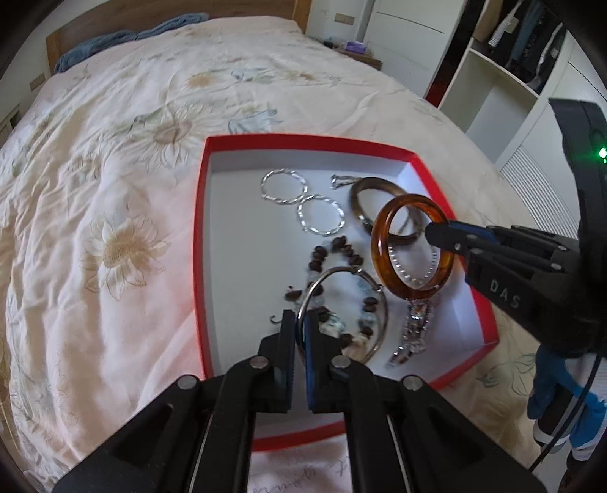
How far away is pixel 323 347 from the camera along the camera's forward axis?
0.282 feet

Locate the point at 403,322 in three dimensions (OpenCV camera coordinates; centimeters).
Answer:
(7.5, 4.9, 15.4)

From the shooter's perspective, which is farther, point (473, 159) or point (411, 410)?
point (473, 159)

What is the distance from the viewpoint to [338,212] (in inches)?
7.47

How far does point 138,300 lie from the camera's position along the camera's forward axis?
13.2 cm

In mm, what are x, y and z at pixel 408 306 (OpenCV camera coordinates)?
(82, 39, 161)

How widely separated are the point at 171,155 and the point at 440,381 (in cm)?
29.7

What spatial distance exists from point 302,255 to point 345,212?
2.26 inches

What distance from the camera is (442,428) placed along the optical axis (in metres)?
0.04

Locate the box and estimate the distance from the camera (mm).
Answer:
(428, 178), 194 mm

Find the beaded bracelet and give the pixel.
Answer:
[341,261]

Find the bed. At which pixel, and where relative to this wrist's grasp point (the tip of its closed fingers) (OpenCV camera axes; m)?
(113, 189), offset (-0.178, -0.098, 0.032)

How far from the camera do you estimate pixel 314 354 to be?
82mm

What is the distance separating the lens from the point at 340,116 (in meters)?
0.26

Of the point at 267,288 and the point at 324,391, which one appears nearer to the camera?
the point at 324,391

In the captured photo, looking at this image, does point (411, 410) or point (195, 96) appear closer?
point (411, 410)

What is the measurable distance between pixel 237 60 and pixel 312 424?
653 mm

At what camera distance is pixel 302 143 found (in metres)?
0.18

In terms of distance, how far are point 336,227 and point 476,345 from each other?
160 millimetres

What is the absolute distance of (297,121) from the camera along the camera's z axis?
242 millimetres
